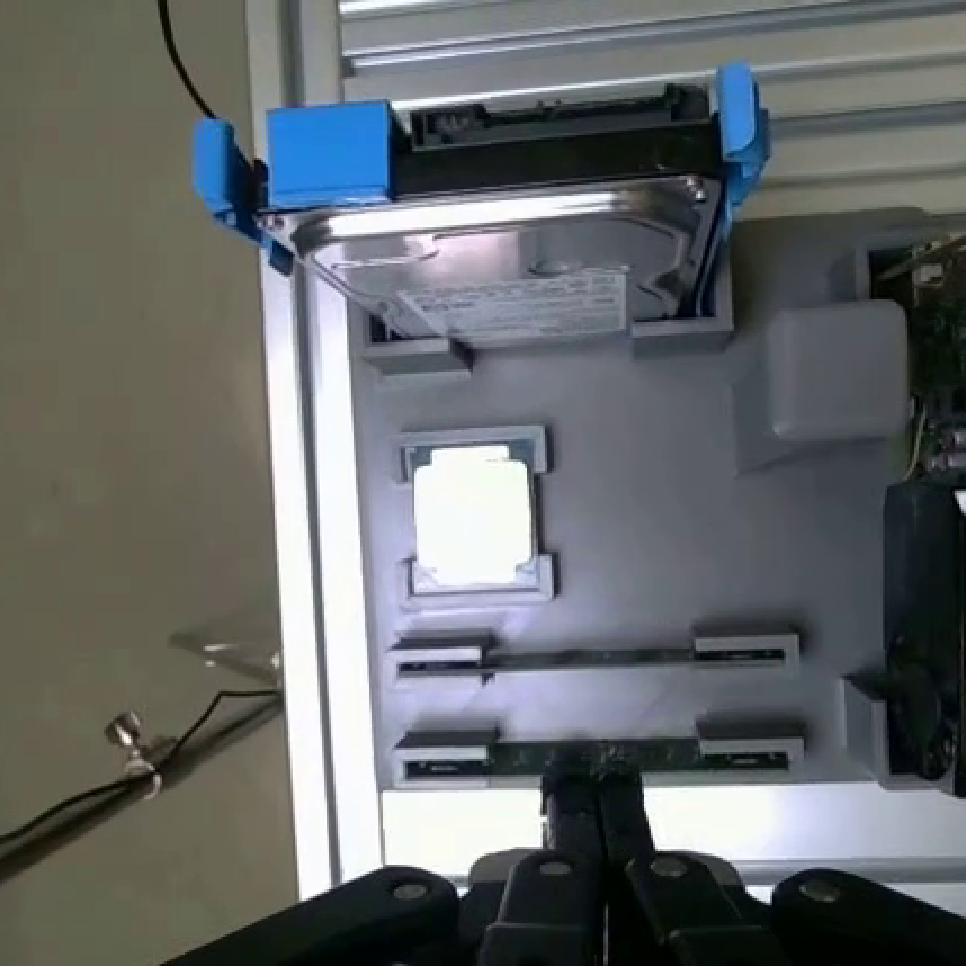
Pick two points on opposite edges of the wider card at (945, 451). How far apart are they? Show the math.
True size ≈ 15.6 cm
Opposite edges: (938, 248), (957, 792)
Size in the image = √((957 - 938)² + (792 - 248)²) = 544 px
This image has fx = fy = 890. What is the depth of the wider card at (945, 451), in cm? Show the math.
Distance = focal length × true size / size in the image = 890 × 15.6 / 544 = 25.5 cm
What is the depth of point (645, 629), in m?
0.328
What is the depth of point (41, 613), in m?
1.303
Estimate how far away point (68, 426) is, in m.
1.291
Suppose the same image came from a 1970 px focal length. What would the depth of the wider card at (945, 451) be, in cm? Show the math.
Distance = focal length × true size / size in the image = 1970 × 15.6 / 544 = 56.5 cm
